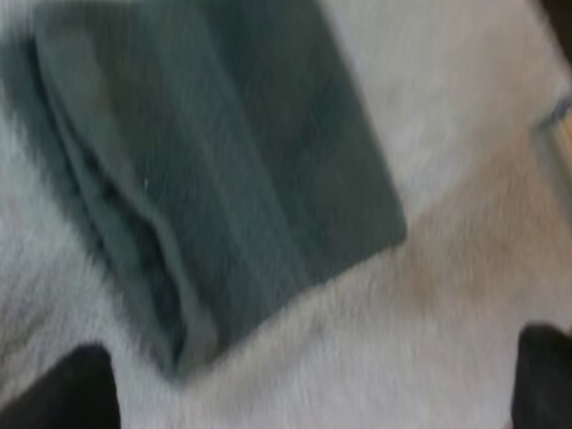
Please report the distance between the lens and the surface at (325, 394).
The estimated depth of the surface at (325, 394) from the camera is 313 mm.

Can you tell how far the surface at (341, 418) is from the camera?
The distance between the camera and the surface at (341, 418) comes out to 317 mm.

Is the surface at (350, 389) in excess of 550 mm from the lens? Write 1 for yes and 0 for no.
0

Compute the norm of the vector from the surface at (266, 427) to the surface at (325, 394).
The surface at (266, 427) and the surface at (325, 394) are 37 mm apart.

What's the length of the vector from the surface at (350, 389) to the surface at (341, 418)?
The surface at (341, 418) lies at a distance from the surface at (350, 389) of about 15 mm.

